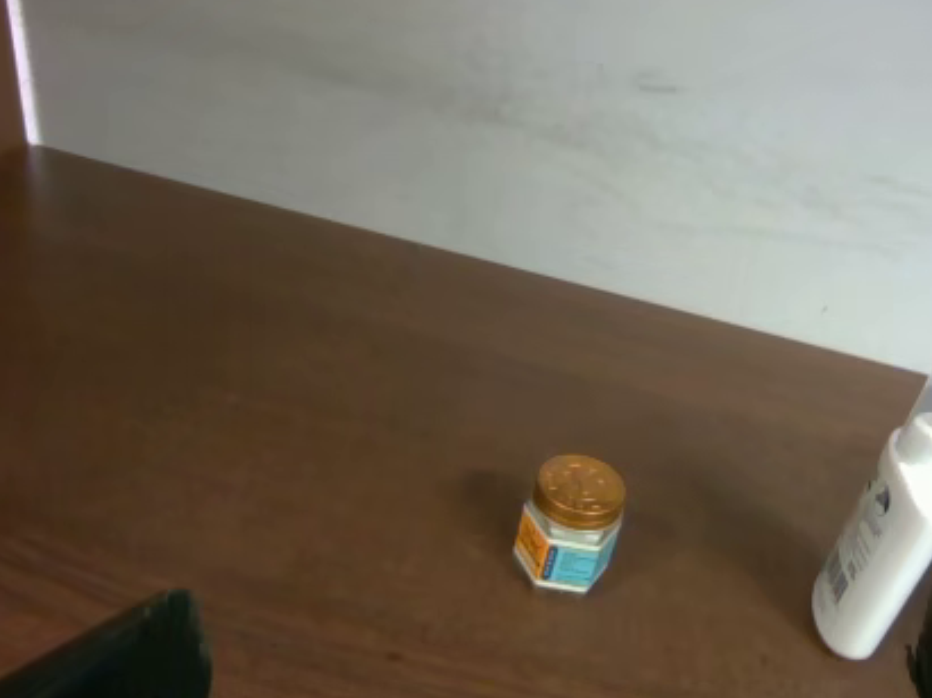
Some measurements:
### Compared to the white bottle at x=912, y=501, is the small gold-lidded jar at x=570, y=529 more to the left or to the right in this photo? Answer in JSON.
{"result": "left"}

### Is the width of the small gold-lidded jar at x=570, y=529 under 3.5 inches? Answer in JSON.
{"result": true}

